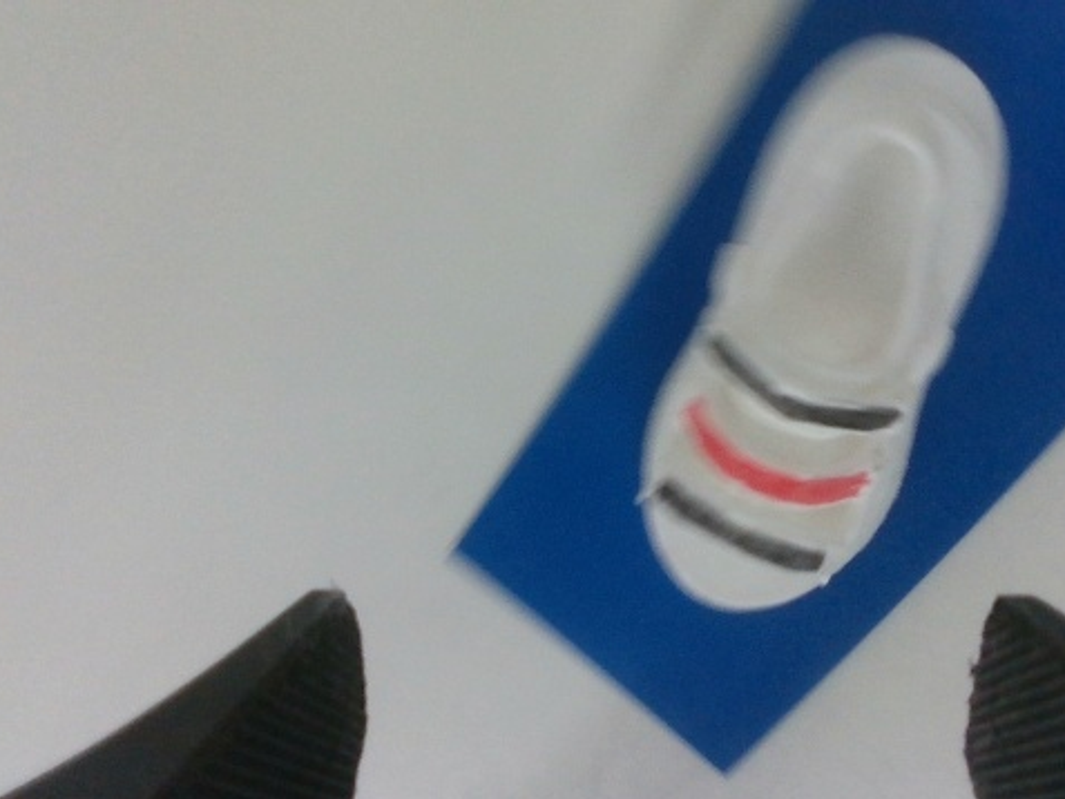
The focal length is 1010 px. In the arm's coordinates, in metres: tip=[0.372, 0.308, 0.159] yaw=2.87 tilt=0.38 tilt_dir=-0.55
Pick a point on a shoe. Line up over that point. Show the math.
Shoe: at (854, 255)
Going straight down, the gripper lands at: (835, 406)
Error right in the image: about 0.002 m
Error up in the image: about 0.035 m
Image right, in the arm's axes = (cos(yaw), sin(yaw)) = (cos(2.87), sin(2.87)) = (-0.963, 0.268)
Image up, in the arm's axes = (-sin(yaw), cos(yaw)) = (-0.268, -0.963)
Move = error right * image right + error up * image up = 0.002 * (-0.963, 0.268) + 0.035 * (-0.268, -0.963) = (-0.011, -0.033) m
Target = tip + move = (0.372, 0.308) + (-0.011, -0.033) = (0.361, 0.275) m
Length of the move = sqrt((-0.011)^2 + (-0.033)^2) = 0.035 m
Lined up to begin with (within 0.02 m)? 0.035 >= 0.02, so no
